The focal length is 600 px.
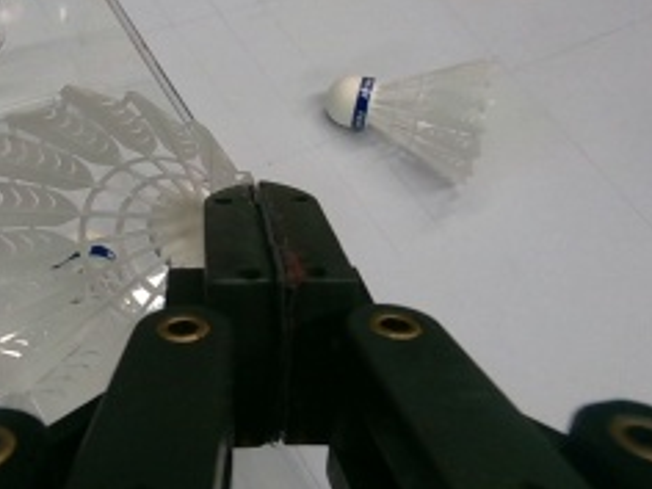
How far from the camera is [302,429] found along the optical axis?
93 millimetres

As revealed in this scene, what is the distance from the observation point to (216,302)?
0.088 m

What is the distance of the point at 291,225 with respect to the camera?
0.111 metres

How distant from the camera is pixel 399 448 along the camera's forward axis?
0.066m

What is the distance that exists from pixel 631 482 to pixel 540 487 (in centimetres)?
1.0

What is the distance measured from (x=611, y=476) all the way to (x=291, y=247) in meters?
0.056

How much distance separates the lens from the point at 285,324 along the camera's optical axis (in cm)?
9.0

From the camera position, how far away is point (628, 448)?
6.6cm

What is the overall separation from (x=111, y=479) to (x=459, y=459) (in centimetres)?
3.3

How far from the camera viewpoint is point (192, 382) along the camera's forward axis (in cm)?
6.8

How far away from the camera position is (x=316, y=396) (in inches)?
3.63

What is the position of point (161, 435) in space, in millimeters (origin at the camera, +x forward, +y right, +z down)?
(59, -17, 20)

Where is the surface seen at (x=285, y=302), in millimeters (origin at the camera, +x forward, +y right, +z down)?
(90, -6, 9)

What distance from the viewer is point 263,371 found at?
9.1 centimetres

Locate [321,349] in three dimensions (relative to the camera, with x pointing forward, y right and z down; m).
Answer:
(0.092, -0.001, 0.016)
